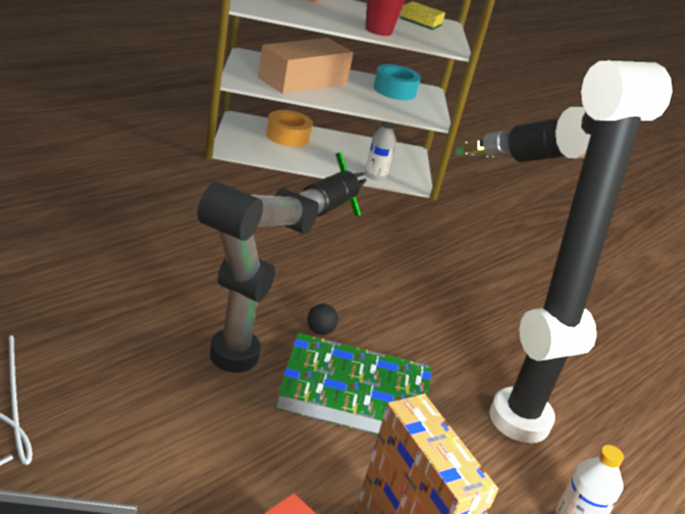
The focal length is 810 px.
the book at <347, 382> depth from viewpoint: 4.4 ft
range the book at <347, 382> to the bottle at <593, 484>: 1.4 ft
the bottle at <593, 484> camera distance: 3.7 ft
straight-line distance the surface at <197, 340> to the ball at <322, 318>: 0.7 ft
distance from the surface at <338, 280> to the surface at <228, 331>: 1.2 ft
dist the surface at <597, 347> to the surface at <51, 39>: 5.8 ft
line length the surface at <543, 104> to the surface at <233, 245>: 6.0 ft
